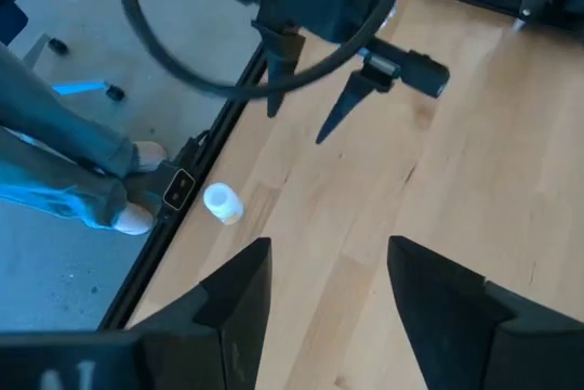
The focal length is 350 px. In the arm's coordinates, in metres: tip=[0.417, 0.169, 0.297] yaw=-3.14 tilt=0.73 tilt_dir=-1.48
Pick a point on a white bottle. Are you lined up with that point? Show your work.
White bottle: at (222, 202)
Where the gripper would land, going straight down: (331, 304)
Gap right in the picture ≈ -0.116 m
Gap up in the picture ≈ 0.102 m
Picture right, in the arm's axes = (cos(yaw), sin(yaw)) = (cos(-3.14), sin(-3.14)) = (-1.000, -0.002)
Picture up, in the arm's axes = (-sin(yaw), cos(yaw)) = (0.002, -1.000)
Move = gap right · picture right + gap up · picture up = -0.116 · (-1.000, -0.002) + 0.102 · (0.002, -1.000) = (0.116, -0.102) m
New position = tip + move = (0.417, 0.169) + (0.116, -0.102) = (0.533, 0.067) m
Distance to move = √(0.116² + (-0.102)²) = 0.154 m
Lined up (within 0.02 m)? 0.154 ≥ 0.02, so no
